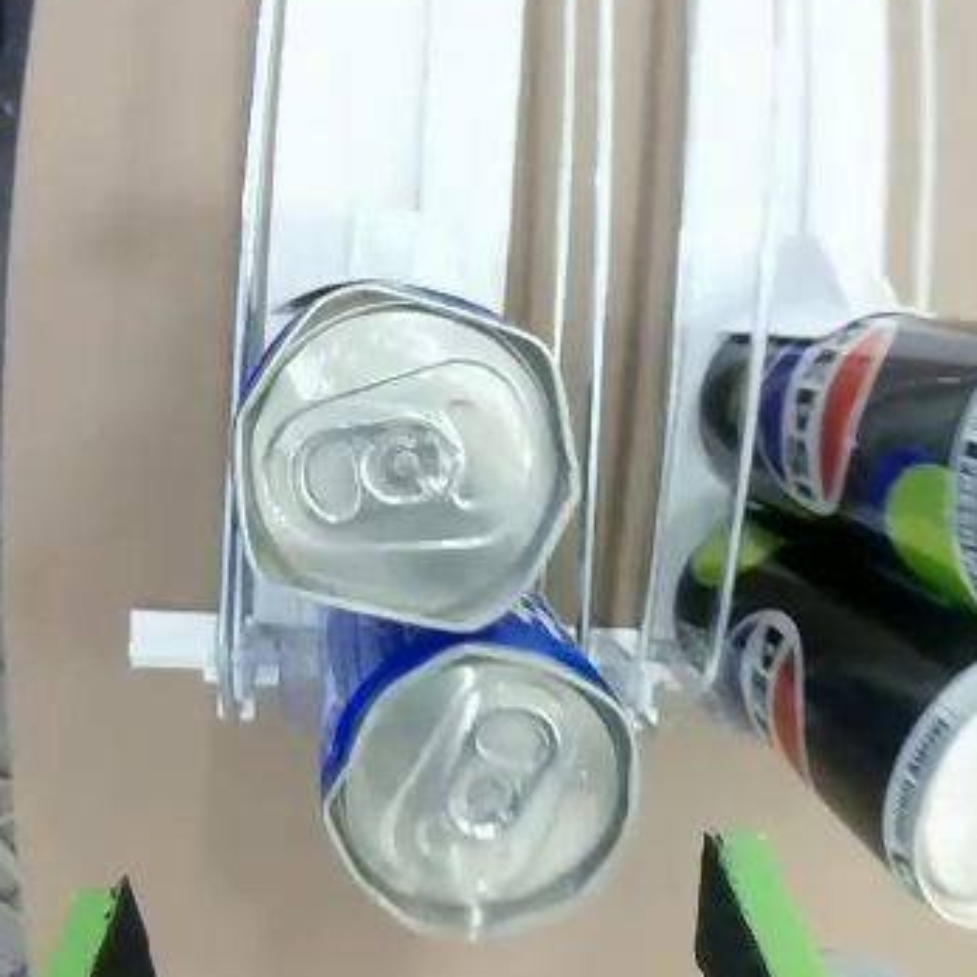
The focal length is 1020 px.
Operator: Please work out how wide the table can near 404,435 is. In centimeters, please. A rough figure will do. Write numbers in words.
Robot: Five centimetres
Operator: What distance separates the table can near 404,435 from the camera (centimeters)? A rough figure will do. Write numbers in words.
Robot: Fourteen centimetres
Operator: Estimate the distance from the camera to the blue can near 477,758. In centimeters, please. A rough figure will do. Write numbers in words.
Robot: Fifteen centimetres
